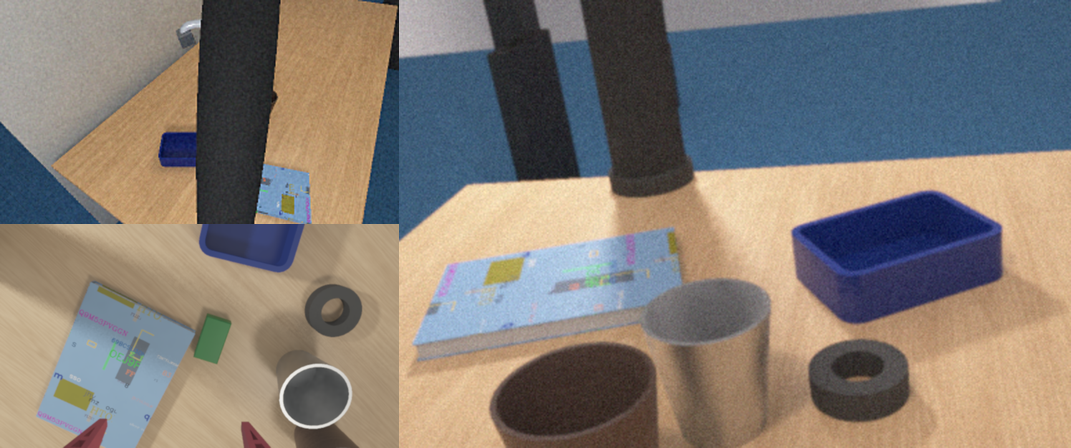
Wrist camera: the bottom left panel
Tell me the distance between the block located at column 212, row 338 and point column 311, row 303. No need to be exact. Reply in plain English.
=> The 3D distance between the block located at column 212, row 338 and point column 311, row 303 comes to 12 cm.
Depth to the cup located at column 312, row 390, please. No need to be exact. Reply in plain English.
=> By my estimate, the cup located at column 312, row 390 is 40 cm from the camera.
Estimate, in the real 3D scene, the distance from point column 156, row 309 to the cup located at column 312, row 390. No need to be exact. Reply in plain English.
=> From point column 156, row 309 to the cup located at column 312, row 390 it is 22 cm.
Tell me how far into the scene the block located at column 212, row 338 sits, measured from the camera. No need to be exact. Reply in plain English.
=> Looking through the camera, the block located at column 212, row 338 is about 39 cm away.
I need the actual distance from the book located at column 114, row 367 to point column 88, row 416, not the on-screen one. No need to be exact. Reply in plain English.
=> The direct distance between the book located at column 114, row 367 and point column 88, row 416 works out to 8 cm.
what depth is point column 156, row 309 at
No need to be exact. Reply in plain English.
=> Looking through the camera, point column 156, row 309 is about 40 cm away.
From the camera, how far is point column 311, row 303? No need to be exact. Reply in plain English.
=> The camera sees point column 311, row 303 at a depth of 37 cm.
